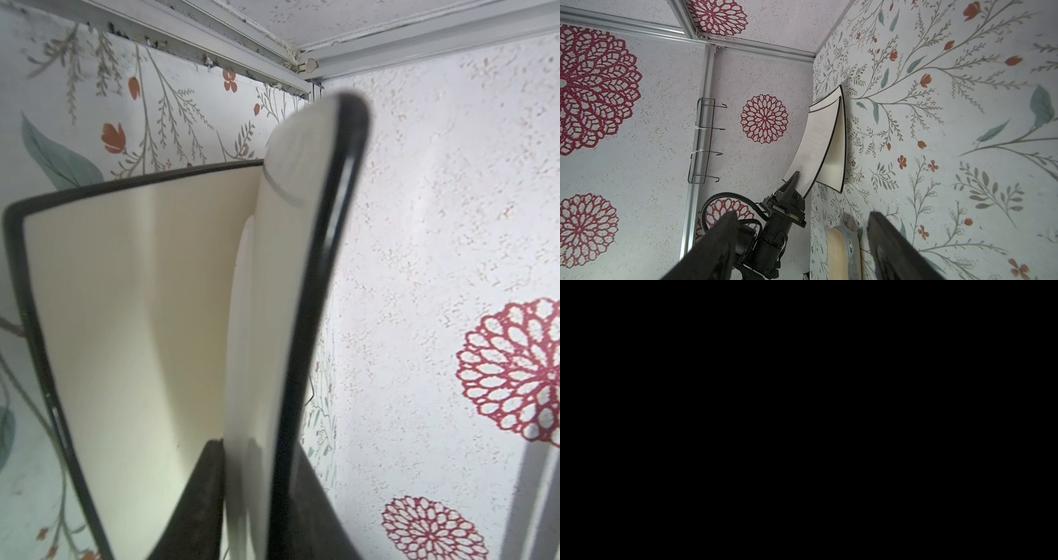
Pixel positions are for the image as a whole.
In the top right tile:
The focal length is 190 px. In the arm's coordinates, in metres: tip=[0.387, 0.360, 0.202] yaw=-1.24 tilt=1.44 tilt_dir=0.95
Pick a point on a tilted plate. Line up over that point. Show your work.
Tilted plate: pixel (812, 151)
Spot straight below the gripper: (1042, 219)
Gap right in the image ≈ -0.333 m
Gap up in the image ≈ 0.145 m
Image right, in the arm's axes = (cos(yaw), sin(yaw)) = (cos(-1.24), sin(-1.24)) = (0.325, -0.946)
Image up, in the arm's axes = (-sin(yaw), cos(yaw)) = (0.946, 0.325)
Move = gap right · image right + gap up · image up = -0.333 · (0.325, -0.946) + 0.145 · (0.946, 0.325) = (0.029, 0.362) m
Goal = tip + move = (0.387, 0.360) + (0.029, 0.362) = (0.416, 0.722) m
Length of the move = √(0.029² + 0.362²) = 0.363 m
Lined up to begin with (within 0.02 m)? 0.363 ≥ 0.02, so no
